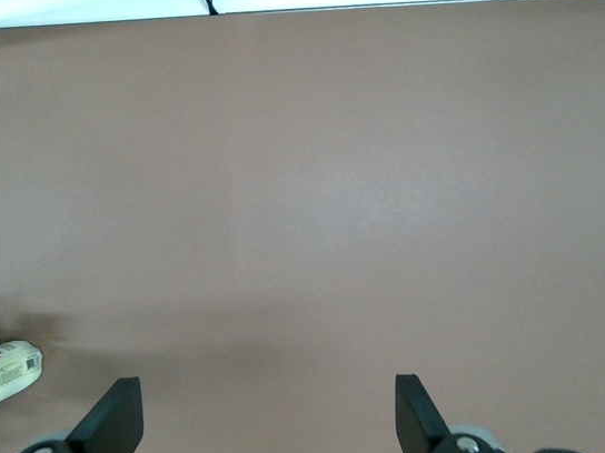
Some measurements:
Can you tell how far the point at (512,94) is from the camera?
The point at (512,94) appears at a camera distance of 26.1 inches.
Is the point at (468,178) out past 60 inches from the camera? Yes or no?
no
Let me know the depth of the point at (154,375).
From the viewpoint of this photo, the point at (154,375) is 25.8 inches away.
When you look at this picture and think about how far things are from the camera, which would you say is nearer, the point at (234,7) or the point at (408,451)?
Checking the point at (234,7) against the point at (408,451), the one with less depth is the point at (408,451).
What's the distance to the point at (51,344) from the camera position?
From the lens, the point at (51,344) is about 25.9 inches away.
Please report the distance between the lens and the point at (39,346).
Measured from the camera, the point at (39,346) is 25.9 inches away.
